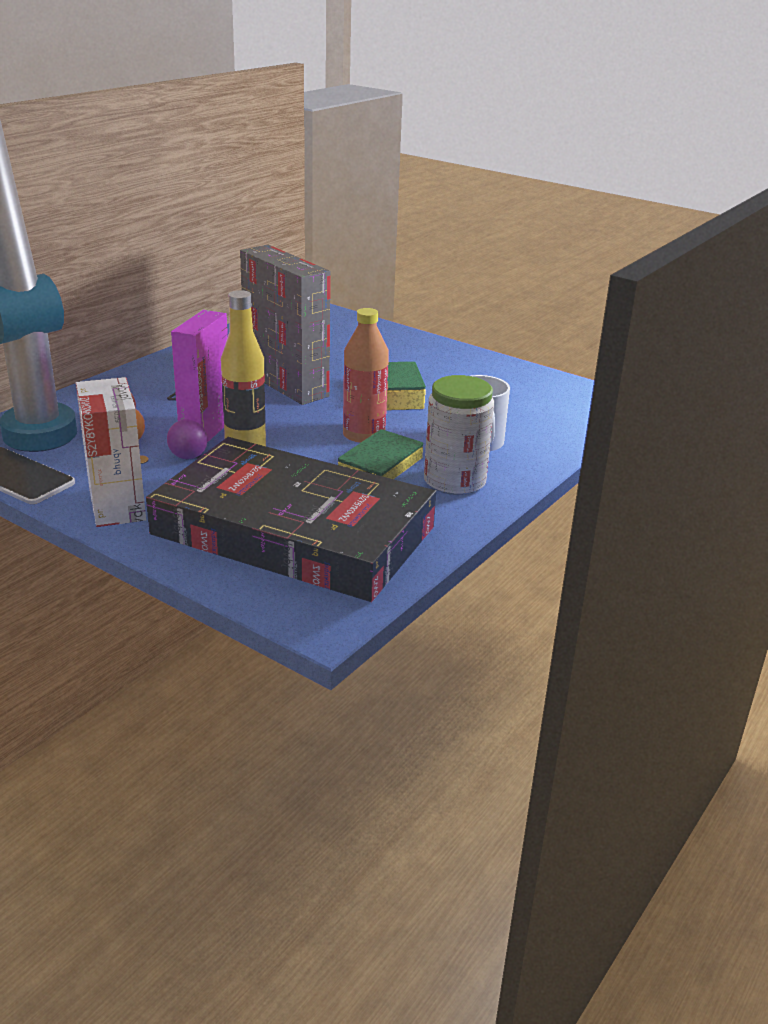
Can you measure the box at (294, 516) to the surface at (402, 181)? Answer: 4.83 meters
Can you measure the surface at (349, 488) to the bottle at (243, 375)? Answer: 0.25 meters
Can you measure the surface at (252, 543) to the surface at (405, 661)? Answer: 0.97 meters
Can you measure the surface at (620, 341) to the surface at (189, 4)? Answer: 5.84 meters
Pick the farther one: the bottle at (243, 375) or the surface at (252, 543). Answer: the bottle at (243, 375)
